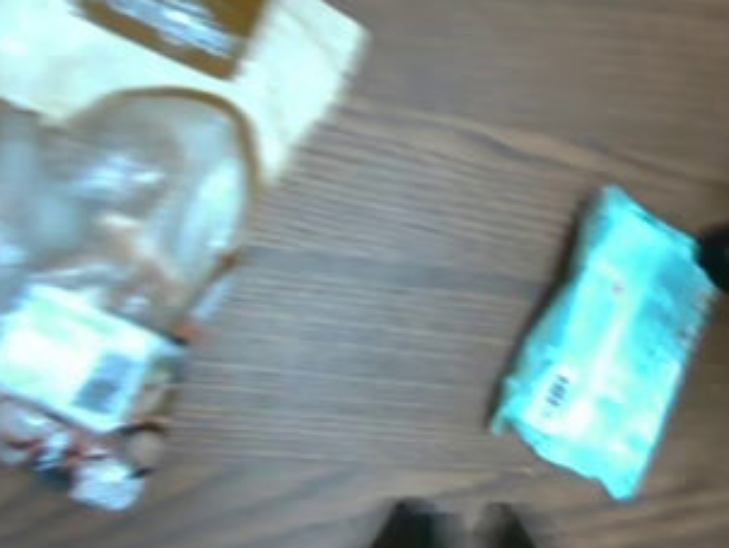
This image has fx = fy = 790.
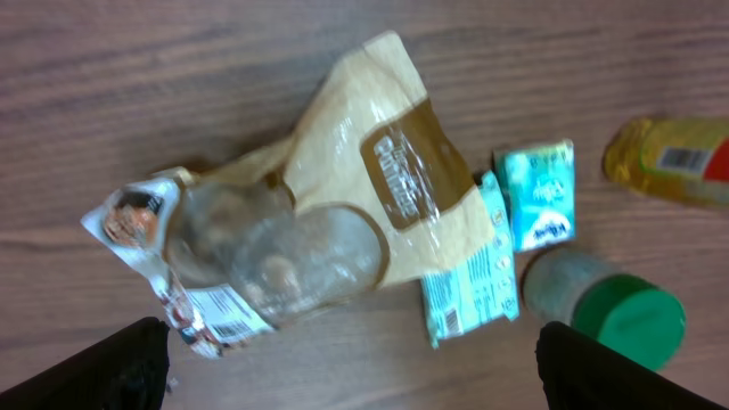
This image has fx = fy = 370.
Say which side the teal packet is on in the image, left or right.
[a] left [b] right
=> [b] right
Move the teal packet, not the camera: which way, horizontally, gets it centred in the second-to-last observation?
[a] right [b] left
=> [b] left
